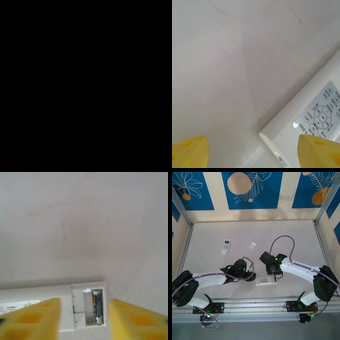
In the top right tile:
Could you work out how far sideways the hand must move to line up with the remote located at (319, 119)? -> Right: 6 centimeters
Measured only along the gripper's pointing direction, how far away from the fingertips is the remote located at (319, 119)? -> Roughly 5 centimeters
